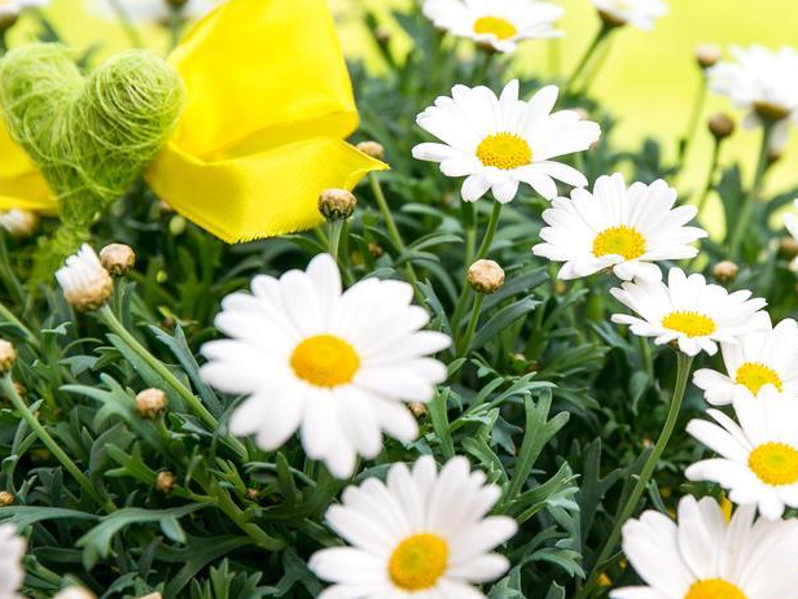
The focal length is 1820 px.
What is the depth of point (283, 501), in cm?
32.2
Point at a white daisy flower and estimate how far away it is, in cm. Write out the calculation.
Position in the image: (324, 363)
Opposite edges: (202, 346), (443, 376)
Apparent size = √((443 - 202)² + (376 - 346)²) = 243 px
Actual size ≈ 3.8 cm
Depth = focal length · actual size / apparent size = 1820 · 3.8 / 243 = 28.5 cm
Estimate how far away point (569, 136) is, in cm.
32.6
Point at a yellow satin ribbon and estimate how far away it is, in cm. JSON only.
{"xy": [237, 122], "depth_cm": 37.0}
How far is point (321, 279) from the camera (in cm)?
29.1
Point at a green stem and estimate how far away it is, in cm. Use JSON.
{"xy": [644, 475], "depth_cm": 31.1}
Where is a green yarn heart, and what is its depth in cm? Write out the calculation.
Position in the image: (86, 126)
Opposite edges: (70, 49), (70, 252)
Apparent size = 252 - 49 = 203 px
Actual size ≈ 3.9 cm
Depth = focal length · actual size / apparent size = 1820 · 3.9 / 203 = 35.0 cm
